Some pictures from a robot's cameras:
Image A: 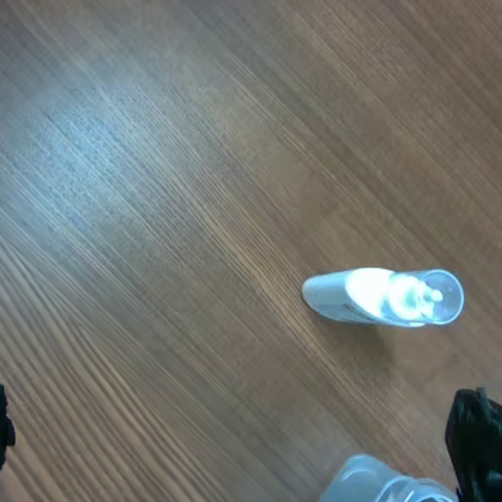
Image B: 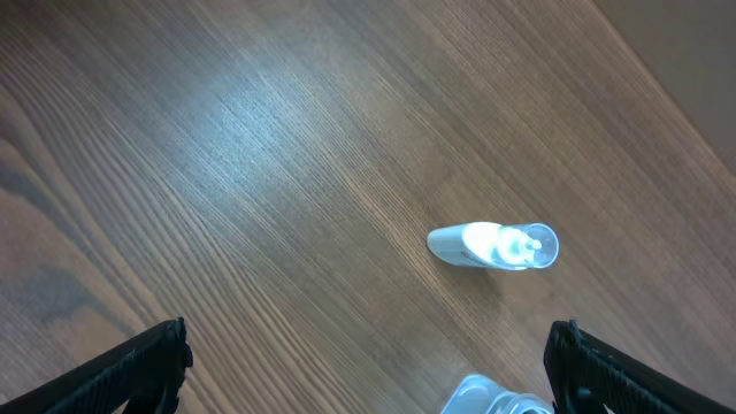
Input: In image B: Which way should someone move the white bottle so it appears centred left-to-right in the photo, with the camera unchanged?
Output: left
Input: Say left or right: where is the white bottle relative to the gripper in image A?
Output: right
